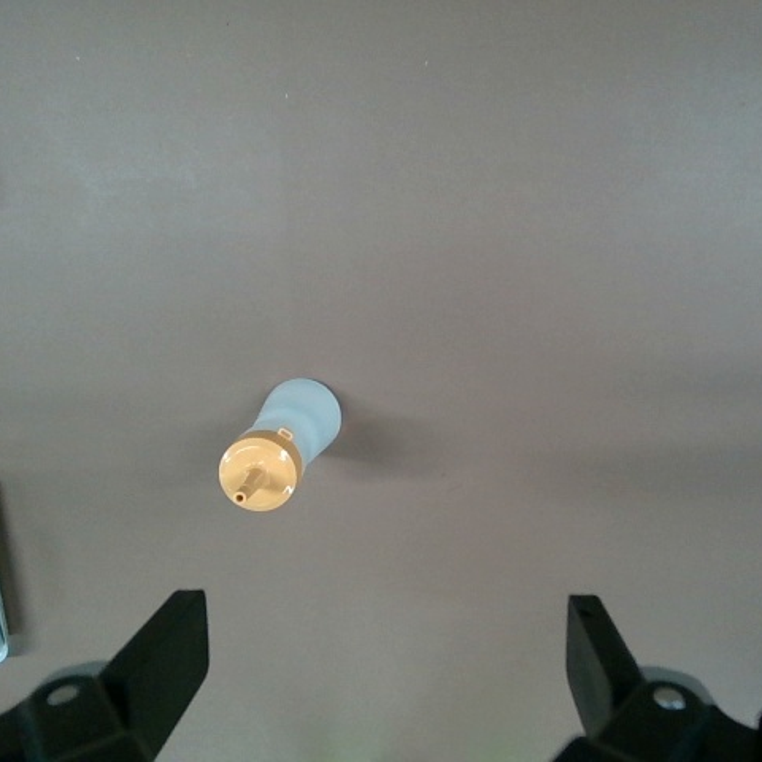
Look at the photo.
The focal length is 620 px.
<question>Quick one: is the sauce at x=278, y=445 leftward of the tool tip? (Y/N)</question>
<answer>Y</answer>
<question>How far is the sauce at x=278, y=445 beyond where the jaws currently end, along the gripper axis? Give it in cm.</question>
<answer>25.1 centimeters</answer>
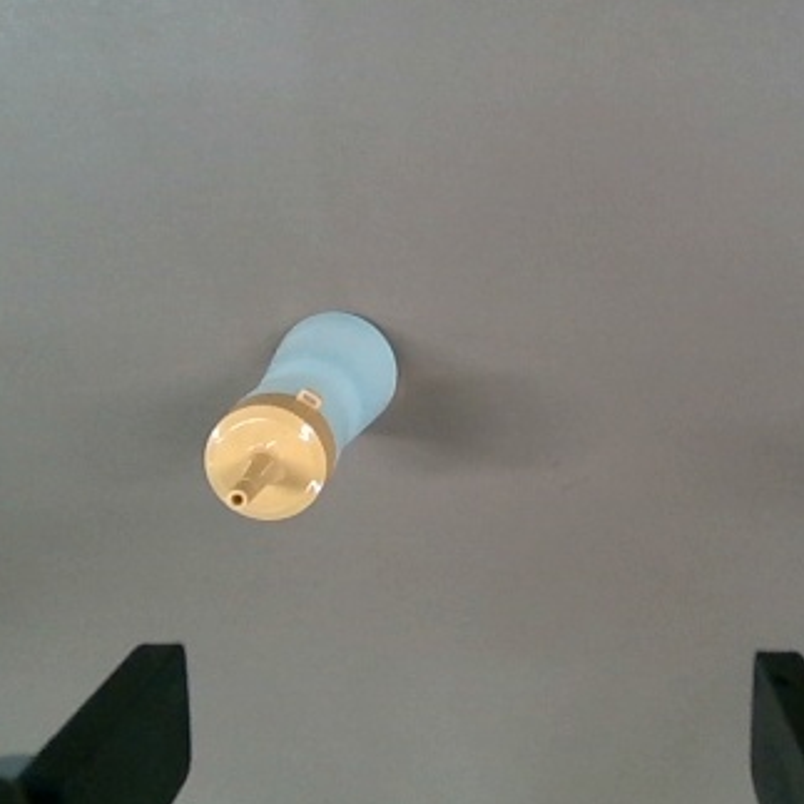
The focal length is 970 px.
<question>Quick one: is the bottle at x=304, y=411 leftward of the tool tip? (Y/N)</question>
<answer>Y</answer>
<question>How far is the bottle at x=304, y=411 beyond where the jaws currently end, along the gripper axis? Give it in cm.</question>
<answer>25.9 centimeters</answer>
